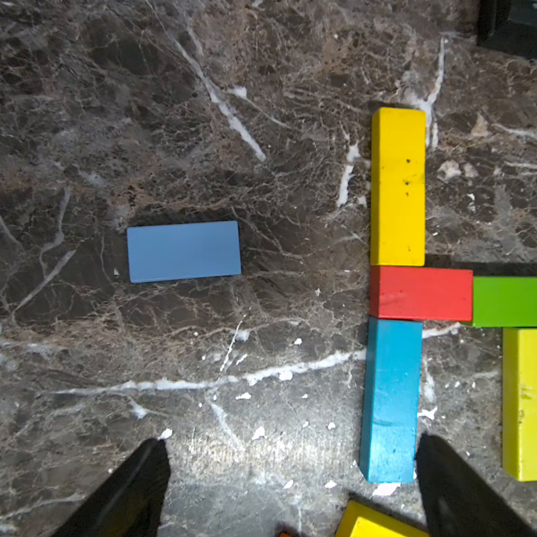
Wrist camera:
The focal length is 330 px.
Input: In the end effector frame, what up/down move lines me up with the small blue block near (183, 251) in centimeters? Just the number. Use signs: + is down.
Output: -1.3
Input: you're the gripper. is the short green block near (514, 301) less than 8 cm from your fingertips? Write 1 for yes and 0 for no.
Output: 0
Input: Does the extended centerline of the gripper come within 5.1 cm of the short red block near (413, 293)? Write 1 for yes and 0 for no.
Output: 0
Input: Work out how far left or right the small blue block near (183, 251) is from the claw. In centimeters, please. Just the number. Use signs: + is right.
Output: -5.8
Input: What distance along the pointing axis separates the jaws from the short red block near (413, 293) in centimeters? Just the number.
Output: 10.6
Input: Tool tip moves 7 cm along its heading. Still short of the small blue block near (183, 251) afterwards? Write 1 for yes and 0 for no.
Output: 1
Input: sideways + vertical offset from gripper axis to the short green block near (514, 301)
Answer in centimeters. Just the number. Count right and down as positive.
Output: 14.1, 2.3
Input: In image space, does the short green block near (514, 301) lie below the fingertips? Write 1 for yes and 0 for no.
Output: 0
